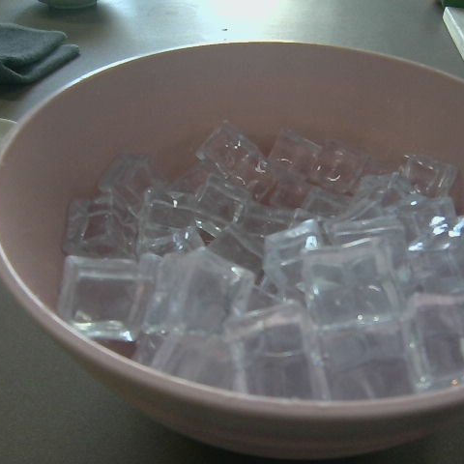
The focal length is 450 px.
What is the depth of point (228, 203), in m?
0.208
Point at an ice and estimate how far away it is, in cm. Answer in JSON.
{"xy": [106, 294], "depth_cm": 13.3}
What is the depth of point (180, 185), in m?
0.221
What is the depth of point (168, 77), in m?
0.215
